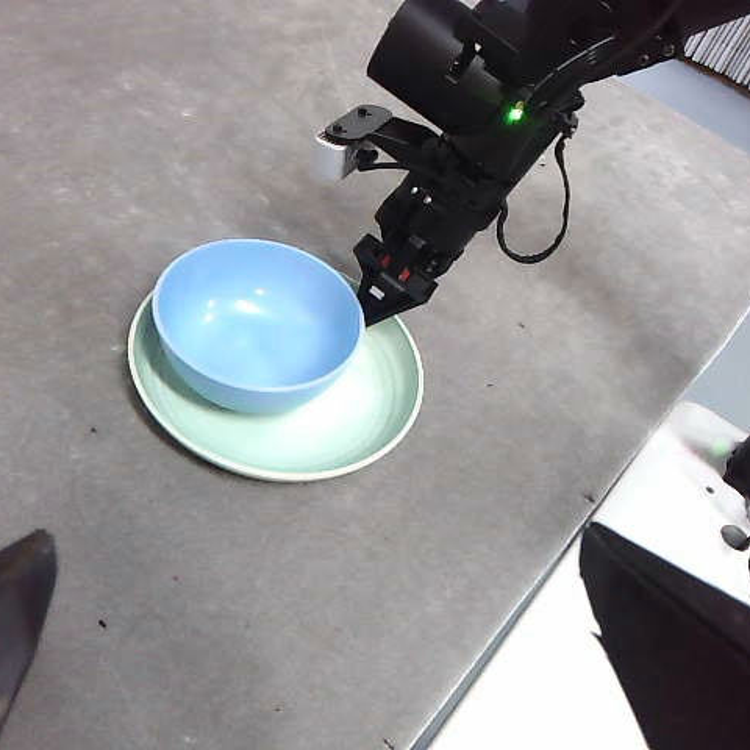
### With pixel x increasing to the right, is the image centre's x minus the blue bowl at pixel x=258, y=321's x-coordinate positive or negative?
Positive.

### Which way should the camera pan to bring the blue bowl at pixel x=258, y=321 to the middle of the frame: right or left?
Left.

